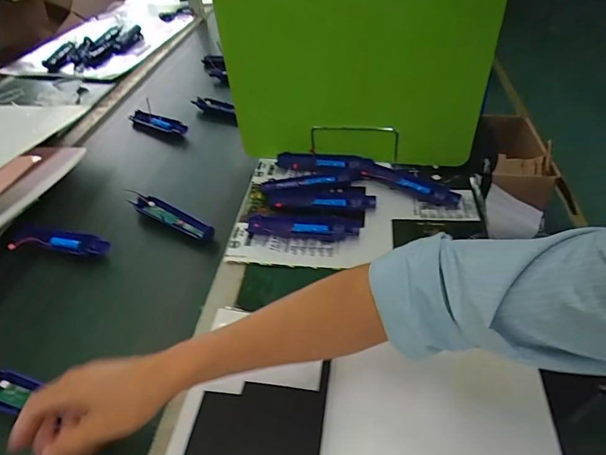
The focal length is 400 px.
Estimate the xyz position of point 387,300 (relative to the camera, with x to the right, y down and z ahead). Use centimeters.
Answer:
(7.4, 6.4, 35.2)

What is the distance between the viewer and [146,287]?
642mm

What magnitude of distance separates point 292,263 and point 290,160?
0.24m

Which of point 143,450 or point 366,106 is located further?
point 366,106

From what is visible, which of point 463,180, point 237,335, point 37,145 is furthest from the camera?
point 37,145

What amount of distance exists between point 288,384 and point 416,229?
0.32 m

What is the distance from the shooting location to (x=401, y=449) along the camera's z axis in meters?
0.38

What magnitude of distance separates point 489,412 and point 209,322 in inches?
13.13

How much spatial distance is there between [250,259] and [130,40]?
3.684ft

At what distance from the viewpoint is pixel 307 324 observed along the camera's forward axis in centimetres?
36.2

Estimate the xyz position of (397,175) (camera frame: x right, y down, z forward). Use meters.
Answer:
(0.160, -0.088, 0.682)

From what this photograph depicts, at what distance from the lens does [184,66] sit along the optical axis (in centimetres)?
117.3

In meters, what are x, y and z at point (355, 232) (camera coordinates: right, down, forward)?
(0.078, 0.007, 0.598)

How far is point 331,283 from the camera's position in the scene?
14.65 inches

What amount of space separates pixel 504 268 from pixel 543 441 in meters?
0.19

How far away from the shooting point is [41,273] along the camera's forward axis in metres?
0.58

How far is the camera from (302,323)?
361 millimetres

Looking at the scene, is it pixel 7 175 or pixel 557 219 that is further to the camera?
pixel 557 219

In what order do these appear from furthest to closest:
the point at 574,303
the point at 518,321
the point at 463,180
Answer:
1. the point at 463,180
2. the point at 518,321
3. the point at 574,303

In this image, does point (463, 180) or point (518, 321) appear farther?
point (463, 180)

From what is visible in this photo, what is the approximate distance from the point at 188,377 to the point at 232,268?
9.67 inches

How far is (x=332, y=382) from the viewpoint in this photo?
398mm

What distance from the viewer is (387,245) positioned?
23.89 inches
